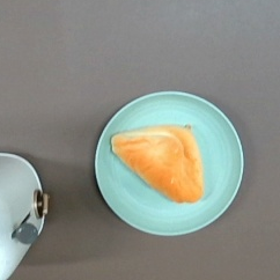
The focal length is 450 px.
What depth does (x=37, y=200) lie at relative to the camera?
59.3 cm

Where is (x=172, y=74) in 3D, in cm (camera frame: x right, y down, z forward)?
(4.4, -8.8, 60.2)

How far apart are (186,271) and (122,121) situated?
0.24 meters

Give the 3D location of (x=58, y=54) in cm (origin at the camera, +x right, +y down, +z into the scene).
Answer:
(-10.9, -11.4, 60.0)

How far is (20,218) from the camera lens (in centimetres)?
52.2

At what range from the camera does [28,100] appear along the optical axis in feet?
2.01

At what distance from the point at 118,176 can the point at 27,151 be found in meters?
0.13

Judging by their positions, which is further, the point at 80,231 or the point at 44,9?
the point at 80,231

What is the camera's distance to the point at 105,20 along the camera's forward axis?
1.937ft

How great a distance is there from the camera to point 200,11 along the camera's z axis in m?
0.59

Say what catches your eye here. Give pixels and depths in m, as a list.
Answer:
- plate (222,197): 0.620 m

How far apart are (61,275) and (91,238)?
2.96 inches

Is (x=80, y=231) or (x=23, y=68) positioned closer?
(x=23, y=68)

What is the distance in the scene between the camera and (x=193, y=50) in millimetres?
595

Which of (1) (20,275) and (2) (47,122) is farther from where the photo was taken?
(1) (20,275)

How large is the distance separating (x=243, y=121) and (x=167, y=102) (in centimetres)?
10.9

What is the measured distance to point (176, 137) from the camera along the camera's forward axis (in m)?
0.59

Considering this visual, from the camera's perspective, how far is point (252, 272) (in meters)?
0.66
